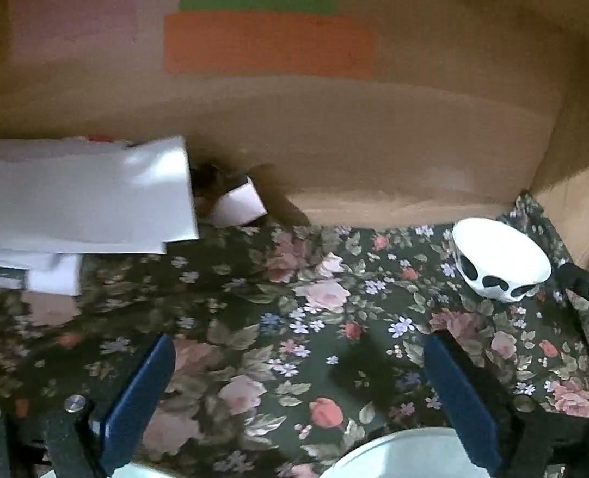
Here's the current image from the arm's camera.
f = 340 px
Operator: How far back from the lens is the surface at (157, 44)? Round it. Spell it out.
Robot: Twenty-six centimetres.
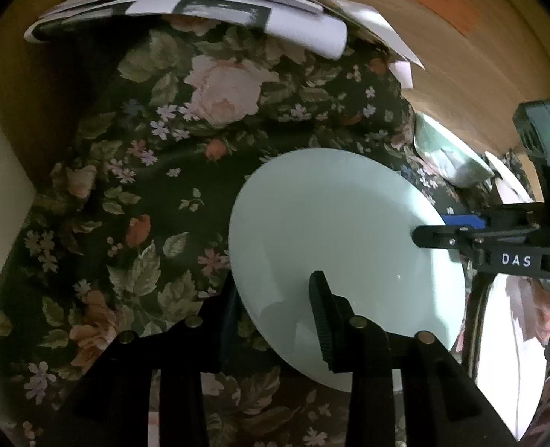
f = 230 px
Operator: How far back from the lens is the surface at (286, 70)? Round it. Spell it out.
Robot: Thirteen centimetres.
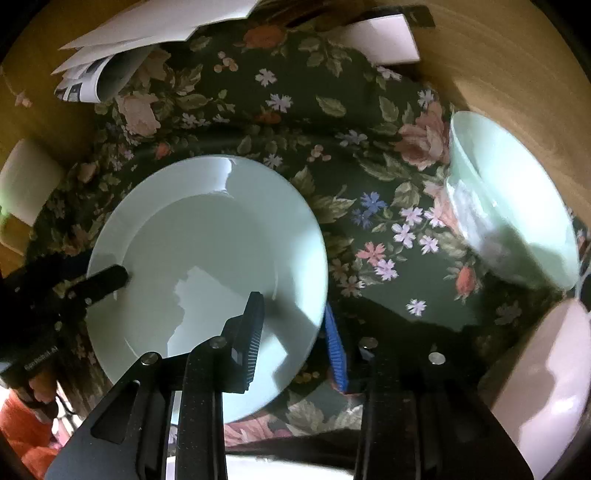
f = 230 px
Operator: How far back from the lens is the surface at (294, 239)? Round it. Spell it out.
Robot: Thirteen centimetres.
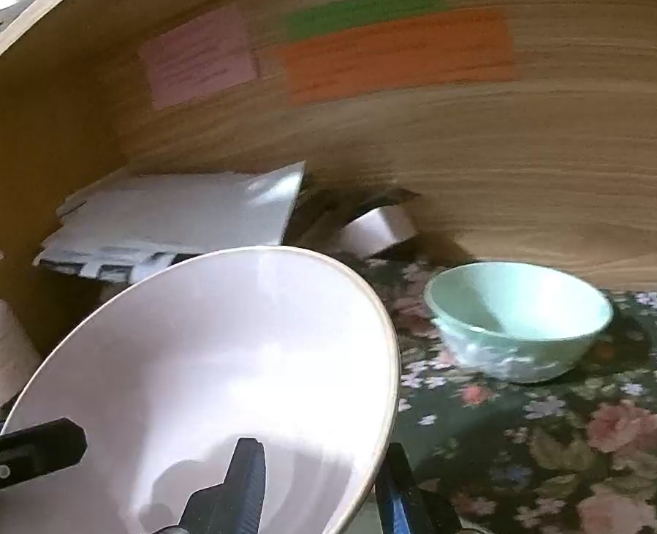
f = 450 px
Operator: How far back from the lens is the surface at (429, 273)? Round it. Spell it out.
Robot: Thirty-eight centimetres.
